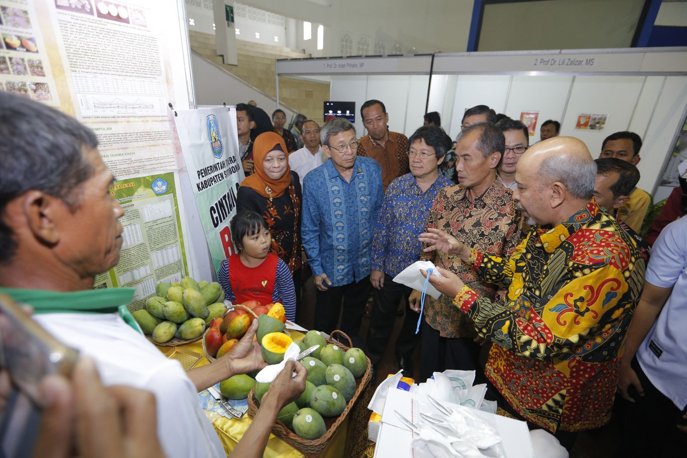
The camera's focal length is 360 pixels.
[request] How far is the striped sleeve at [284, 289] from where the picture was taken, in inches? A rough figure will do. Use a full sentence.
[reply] In camera coordinates, the striped sleeve at [284, 289] has a depth of 61 in.
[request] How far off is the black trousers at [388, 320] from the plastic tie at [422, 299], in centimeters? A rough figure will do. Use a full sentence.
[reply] From the plastic tie at [422, 299] to the black trousers at [388, 320] it is 69 cm.
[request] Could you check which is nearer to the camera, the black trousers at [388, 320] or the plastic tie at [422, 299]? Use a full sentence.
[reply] Between the black trousers at [388, 320] and the plastic tie at [422, 299], the lens is nearest to the plastic tie.
